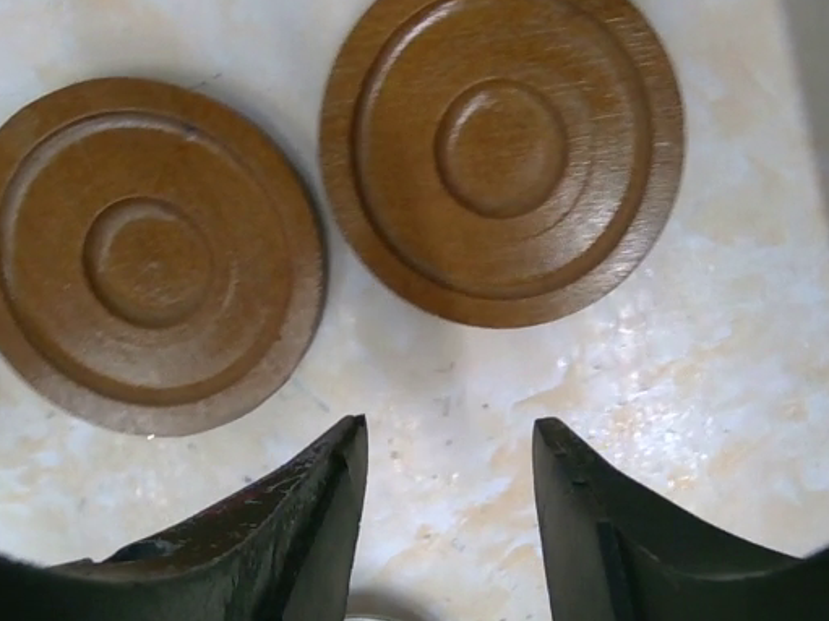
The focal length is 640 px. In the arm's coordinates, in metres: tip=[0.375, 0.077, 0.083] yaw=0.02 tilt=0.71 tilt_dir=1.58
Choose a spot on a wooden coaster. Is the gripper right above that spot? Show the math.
Wooden coaster: pixel (503, 109)
Spot straight below the gripper: (449, 368)
Error right in the image ≈ 0.016 m
Error up in the image ≈ 0.082 m
Image right, in the arm's axes = (cos(yaw), sin(yaw)) = (cos(0.02), sin(0.02)) = (1.000, 0.020)
Image up, in the arm's axes = (-sin(yaw), cos(yaw)) = (-0.020, 1.000)
Move = error right * image right + error up * image up = 0.016 * (1.000, 0.020) + 0.082 * (-0.020, 1.000) = (0.014, 0.082) m
New position = tip + move = (0.375, 0.077) + (0.014, 0.082) = (0.389, 0.159) m
Length of the move = sqrt(0.014^2 + 0.082^2) = 0.083 m
Lined up (within 0.02 m)? 0.083 >= 0.02, so no
